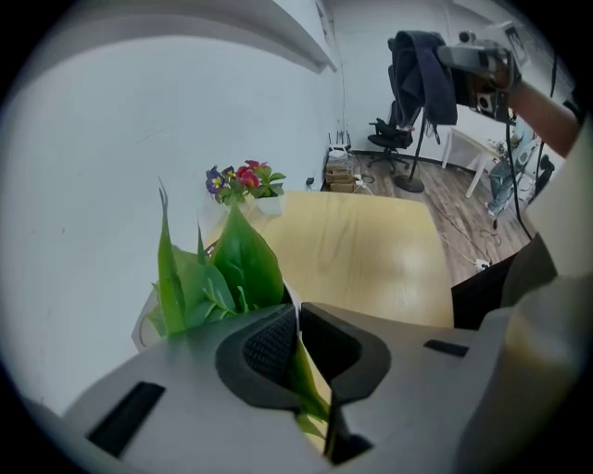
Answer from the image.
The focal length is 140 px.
the surface at <396, 308>/the surface at <330, 226> closer to camera: the surface at <396, 308>
extra depth of the surface at <355, 248> over the surface at <259, 280>: 184 millimeters
extra camera distance the surface at <378, 157> compared to the surface at <334, 234>: 1610 millimeters
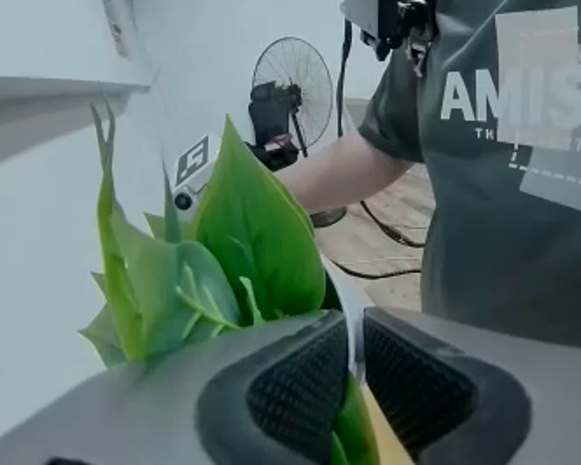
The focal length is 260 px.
the surface at <322, 25>/the surface at <454, 360> closer to camera: the surface at <454, 360>
extra camera distance the surface at <382, 217> compared to the surface at <368, 357>: 1922 millimeters
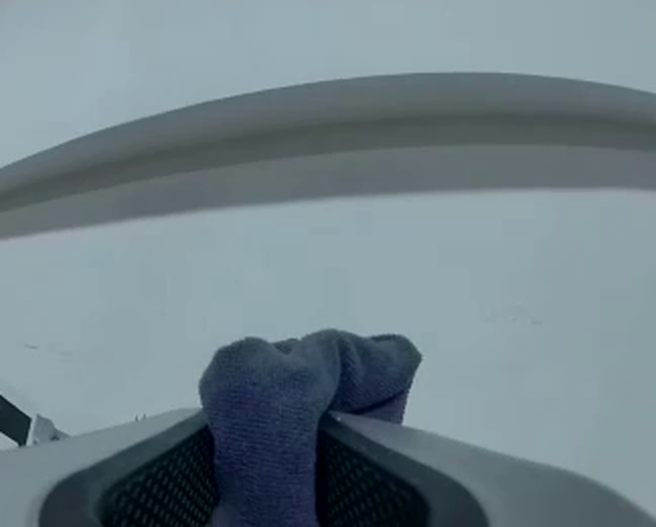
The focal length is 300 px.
extra camera distance the surface at <122, 288> compared to the surface at <422, 94>: 114 millimeters
